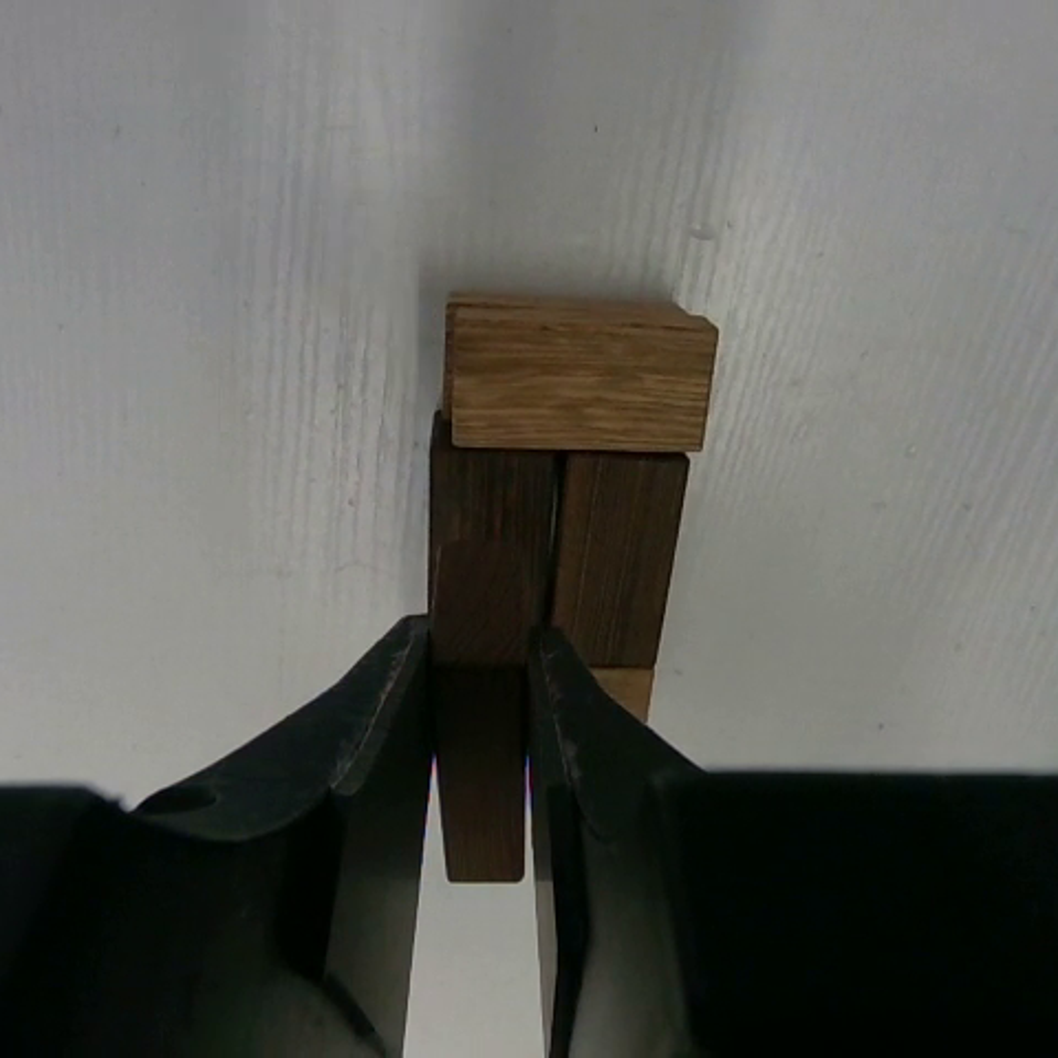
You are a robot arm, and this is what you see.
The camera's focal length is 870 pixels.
Q: Jaw opening for the dark brown block located at (x=620, y=505), in cm? Tell me briefly.
A: Roughly 2.8 centimeters.
Q: Find the depth of the dark brown block located at (x=620, y=505). (in cm) Tell me briefly.
A: Roughly 20.8 centimeters from the viewpoint.
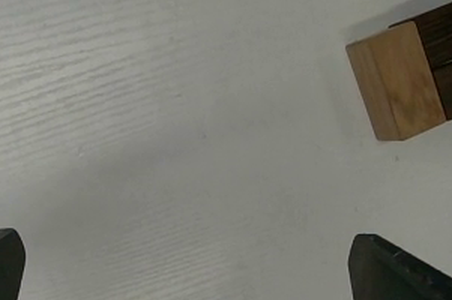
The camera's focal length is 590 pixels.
Q: Jaw opening for the shorter brown block located at (x=391, y=69), in cm? Tell me briefly.
A: Roughly 3.8 centimeters.
Q: Find the depth of the shorter brown block located at (x=391, y=69). (in cm) Tell me briefly.
A: Roughly 31.5 centimeters from the viewpoint.
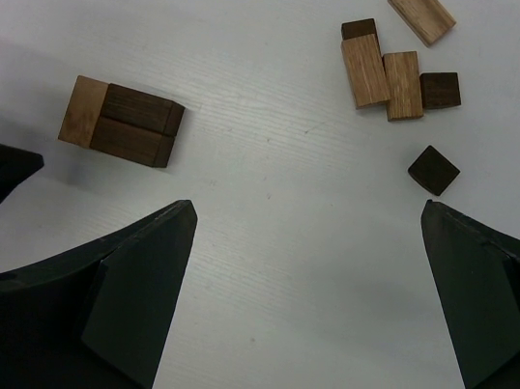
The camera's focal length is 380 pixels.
Q: Jaw opening for the dark block located at (x=430, y=171), in cm? Tell me briefly.
A: Roughly 3.4 centimeters.
Q: Find the depth of the shorter brown block located at (x=404, y=104). (in cm) Tell me briefly.
A: Roughly 33.4 centimeters from the viewpoint.
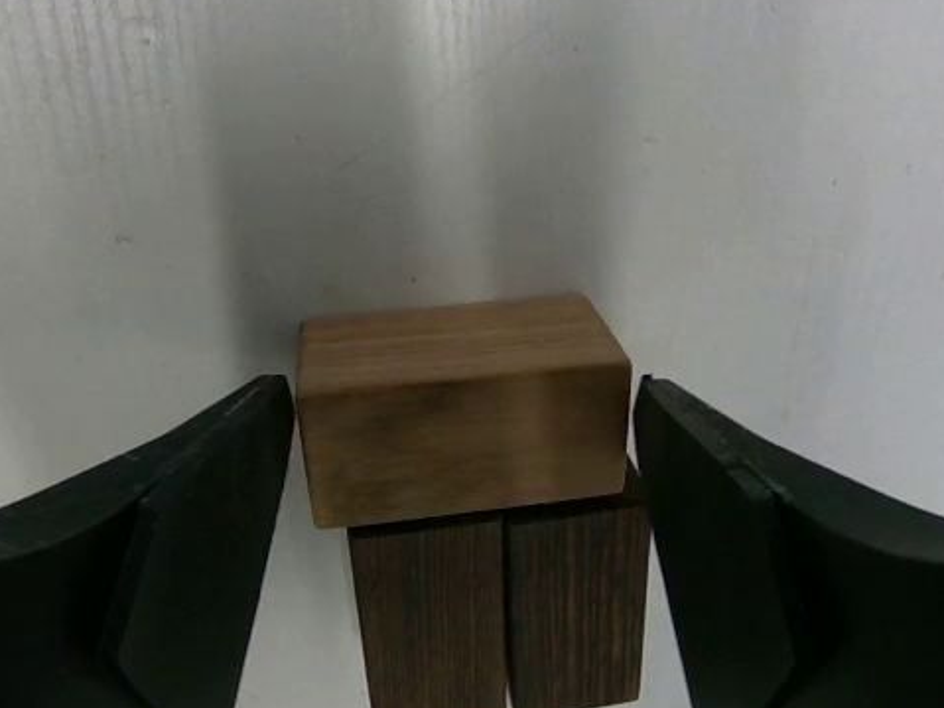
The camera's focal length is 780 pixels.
Q: Jaw opening for the brown wooden block located at (x=472, y=407), in cm? Tell me briefly.
A: Roughly 3.9 centimeters.
Q: Find the depth of the mid-brown wood block located at (x=576, y=555). (in cm) Tell me briefly.
A: Roughly 15.5 centimeters from the viewpoint.
